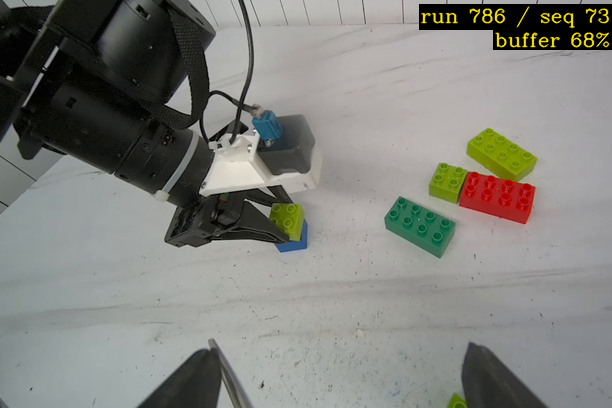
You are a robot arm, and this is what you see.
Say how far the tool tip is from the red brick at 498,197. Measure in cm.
26.6cm
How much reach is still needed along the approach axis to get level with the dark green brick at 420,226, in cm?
19.4cm
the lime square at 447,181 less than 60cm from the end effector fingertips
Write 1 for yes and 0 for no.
1
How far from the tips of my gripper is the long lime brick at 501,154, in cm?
30.7cm
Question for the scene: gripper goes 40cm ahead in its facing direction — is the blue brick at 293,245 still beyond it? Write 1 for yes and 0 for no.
0
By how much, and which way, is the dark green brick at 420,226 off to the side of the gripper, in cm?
right: 7.9cm
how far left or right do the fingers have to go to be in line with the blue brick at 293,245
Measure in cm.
left: 5.3cm
